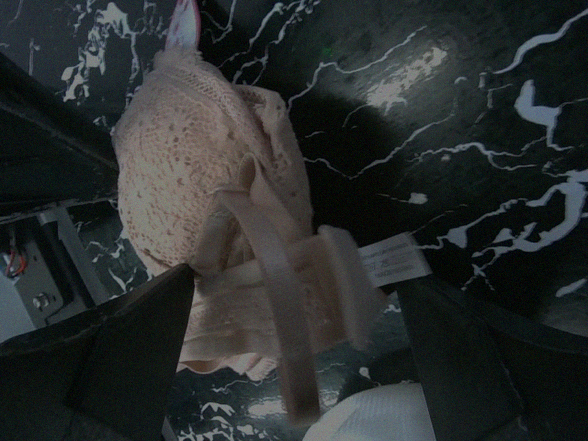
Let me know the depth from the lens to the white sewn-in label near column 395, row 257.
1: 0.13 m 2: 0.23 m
1
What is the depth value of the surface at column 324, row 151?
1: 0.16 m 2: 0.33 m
1
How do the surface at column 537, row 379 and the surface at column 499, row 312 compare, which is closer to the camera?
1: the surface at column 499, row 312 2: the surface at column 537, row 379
2
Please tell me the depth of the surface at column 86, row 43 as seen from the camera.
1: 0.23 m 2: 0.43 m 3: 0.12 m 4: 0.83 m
1
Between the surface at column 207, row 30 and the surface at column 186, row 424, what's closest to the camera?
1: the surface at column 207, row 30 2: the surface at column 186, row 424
1
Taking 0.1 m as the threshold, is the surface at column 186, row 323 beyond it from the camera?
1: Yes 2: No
1
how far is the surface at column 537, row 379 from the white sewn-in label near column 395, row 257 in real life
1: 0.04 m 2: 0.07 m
2
